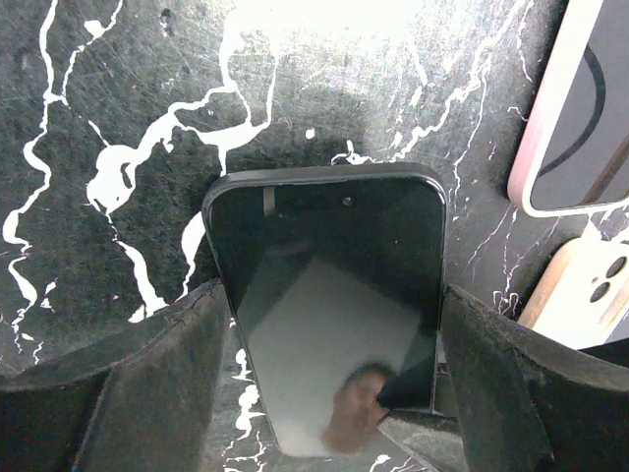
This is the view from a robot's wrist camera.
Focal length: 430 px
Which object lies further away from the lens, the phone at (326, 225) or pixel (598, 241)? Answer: pixel (598, 241)
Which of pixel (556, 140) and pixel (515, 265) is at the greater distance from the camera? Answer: pixel (515, 265)
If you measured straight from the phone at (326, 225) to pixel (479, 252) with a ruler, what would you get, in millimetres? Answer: 93
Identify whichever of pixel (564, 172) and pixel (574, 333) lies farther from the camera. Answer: pixel (574, 333)
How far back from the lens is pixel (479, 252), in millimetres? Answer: 188
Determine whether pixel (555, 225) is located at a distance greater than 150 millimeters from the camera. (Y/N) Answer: Y
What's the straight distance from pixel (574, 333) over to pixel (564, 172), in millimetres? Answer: 143
